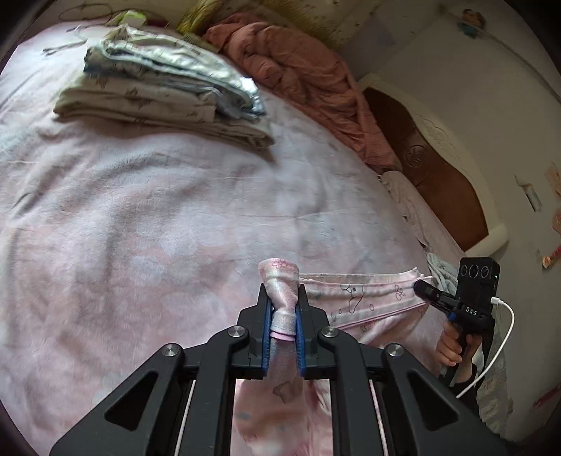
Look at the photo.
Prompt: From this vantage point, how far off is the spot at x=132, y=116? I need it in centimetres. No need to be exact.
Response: about 19 cm

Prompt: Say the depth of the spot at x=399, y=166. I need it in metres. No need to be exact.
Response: about 1.01 m

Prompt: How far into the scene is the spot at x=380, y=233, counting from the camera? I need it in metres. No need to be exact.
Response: about 0.49 m

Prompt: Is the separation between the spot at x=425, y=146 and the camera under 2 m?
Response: yes

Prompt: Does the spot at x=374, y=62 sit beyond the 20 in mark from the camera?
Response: yes

